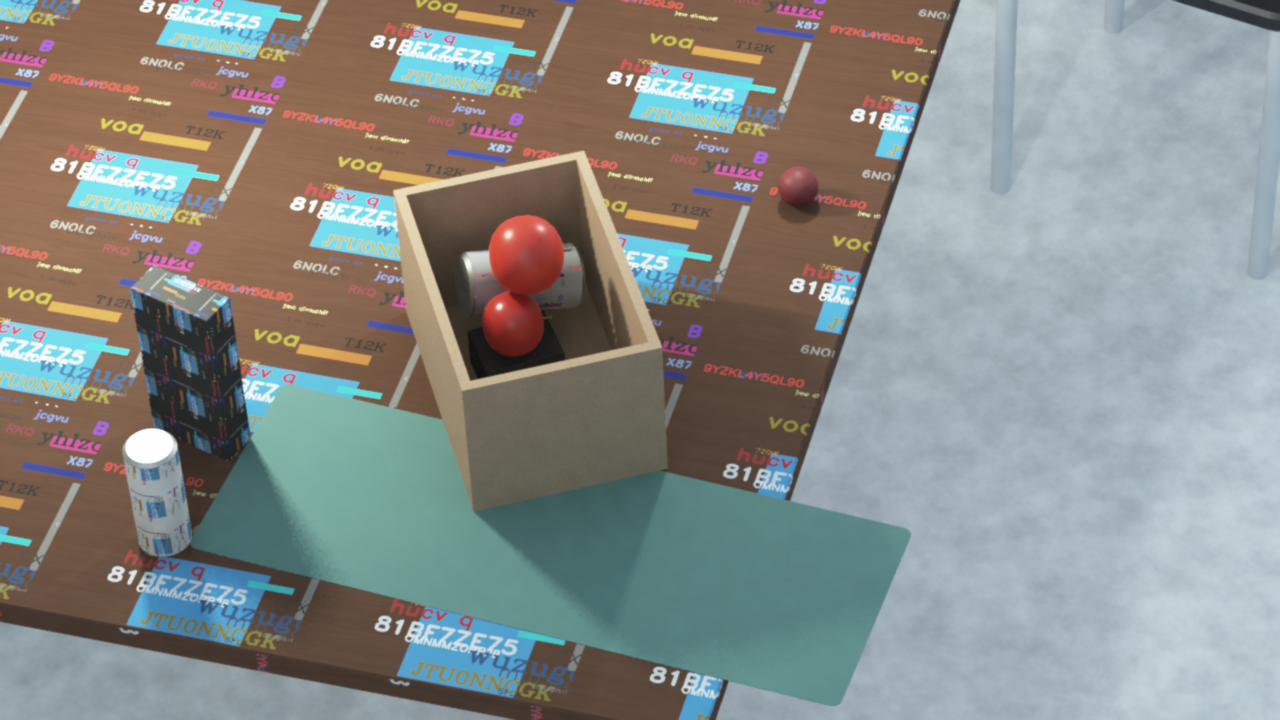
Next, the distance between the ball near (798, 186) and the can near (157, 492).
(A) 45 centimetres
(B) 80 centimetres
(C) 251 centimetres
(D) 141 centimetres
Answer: B
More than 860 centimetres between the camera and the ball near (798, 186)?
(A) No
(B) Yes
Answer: A
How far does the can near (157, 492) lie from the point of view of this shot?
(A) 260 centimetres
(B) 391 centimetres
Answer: B
